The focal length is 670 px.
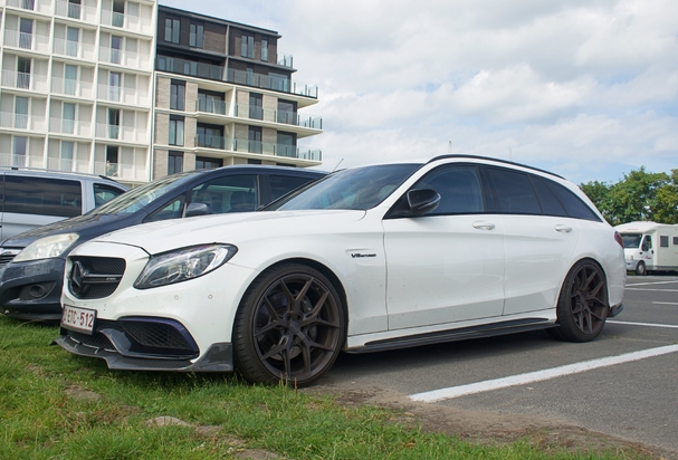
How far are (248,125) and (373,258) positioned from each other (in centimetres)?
5412

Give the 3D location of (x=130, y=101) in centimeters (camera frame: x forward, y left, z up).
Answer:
(5254, 1646, 1016)

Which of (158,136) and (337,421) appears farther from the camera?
(158,136)

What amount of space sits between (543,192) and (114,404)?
438 cm

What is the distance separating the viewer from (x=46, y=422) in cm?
307

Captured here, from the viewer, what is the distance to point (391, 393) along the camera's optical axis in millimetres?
4074

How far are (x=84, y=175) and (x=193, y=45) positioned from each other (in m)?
51.3

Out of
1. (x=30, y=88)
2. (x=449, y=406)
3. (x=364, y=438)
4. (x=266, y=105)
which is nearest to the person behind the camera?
(x=364, y=438)

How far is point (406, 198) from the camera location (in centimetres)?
497

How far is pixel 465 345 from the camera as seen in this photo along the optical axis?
19.3 ft

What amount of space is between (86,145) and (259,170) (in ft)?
156

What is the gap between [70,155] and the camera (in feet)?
165

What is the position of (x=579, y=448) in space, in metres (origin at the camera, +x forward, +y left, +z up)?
(2.95, -1.07, -0.97)

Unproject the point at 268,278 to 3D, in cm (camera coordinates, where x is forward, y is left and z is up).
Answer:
(404, 43, -29)

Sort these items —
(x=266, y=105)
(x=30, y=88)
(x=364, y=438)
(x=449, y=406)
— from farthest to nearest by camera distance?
1. (x=266, y=105)
2. (x=30, y=88)
3. (x=449, y=406)
4. (x=364, y=438)

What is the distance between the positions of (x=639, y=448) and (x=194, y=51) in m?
57.8

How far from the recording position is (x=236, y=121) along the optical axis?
2212 inches

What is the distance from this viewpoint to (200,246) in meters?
3.99

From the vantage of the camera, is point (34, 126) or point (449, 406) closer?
point (449, 406)

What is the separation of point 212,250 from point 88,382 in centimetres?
108

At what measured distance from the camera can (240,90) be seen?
5687 centimetres

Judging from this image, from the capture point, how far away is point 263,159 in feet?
189
